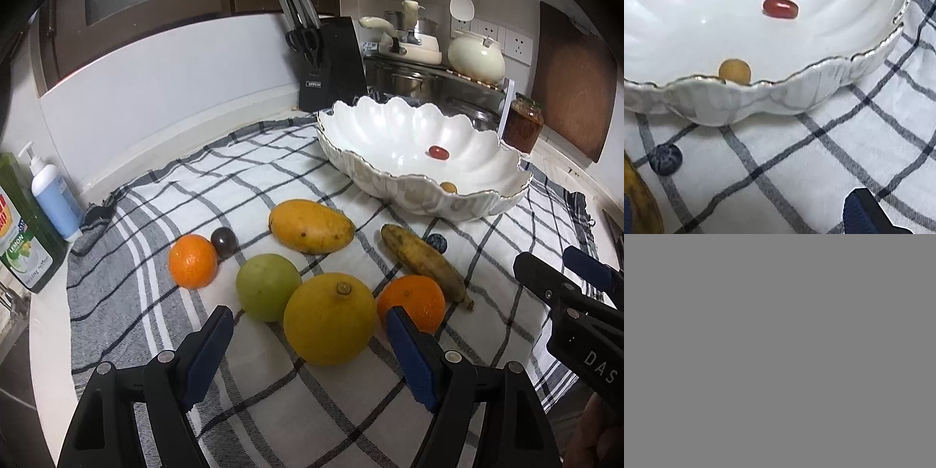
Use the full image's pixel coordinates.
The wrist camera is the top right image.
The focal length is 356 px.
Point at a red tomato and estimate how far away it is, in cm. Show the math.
Location: (780, 7)
Opposite edges: (763, 5), (798, 11)
Span in pixels = sqrt((798 - 763)**2 + (11 - 5)**2) = 36 px
Real span ~ 3.5 cm
Distance = focal length * real span / span in pixels = 356 * 3.5 / 36 = 34.6 cm
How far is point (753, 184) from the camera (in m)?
0.21
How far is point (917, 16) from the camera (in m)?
0.33
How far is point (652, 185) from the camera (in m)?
0.21
